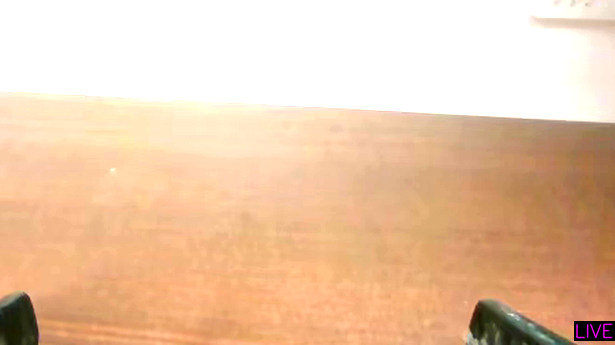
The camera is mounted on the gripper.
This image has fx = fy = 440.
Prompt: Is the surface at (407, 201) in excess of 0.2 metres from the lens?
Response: Yes

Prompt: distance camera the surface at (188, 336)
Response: Roughly 0.284 metres from the viewpoint.

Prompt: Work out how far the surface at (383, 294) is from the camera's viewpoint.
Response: Close to 0.339 metres.

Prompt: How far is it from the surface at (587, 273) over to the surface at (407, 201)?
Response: That's roughly 0.154 metres.

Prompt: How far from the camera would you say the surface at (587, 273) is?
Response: Maybe 0.389 metres.

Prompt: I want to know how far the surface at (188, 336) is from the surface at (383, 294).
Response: Best guess: 0.145 metres.

